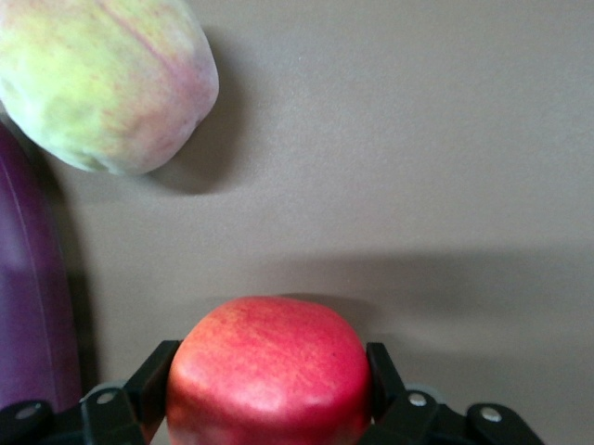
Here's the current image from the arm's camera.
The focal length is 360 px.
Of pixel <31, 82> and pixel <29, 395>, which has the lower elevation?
The one that's lower is pixel <29, 395>.
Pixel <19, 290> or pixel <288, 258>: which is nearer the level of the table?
The one that's lower is pixel <288, 258>.
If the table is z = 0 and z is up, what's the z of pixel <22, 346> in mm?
Relative to the table, the height of pixel <22, 346> is 30 mm.
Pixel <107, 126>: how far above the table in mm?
Pixel <107, 126> is 64 mm above the table.
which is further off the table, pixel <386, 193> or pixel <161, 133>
The one that's higher is pixel <161, 133>.
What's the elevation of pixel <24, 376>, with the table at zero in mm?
Measured up from the table, pixel <24, 376> is at 30 mm.
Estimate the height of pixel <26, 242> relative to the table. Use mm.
Relative to the table, the height of pixel <26, 242> is 27 mm.
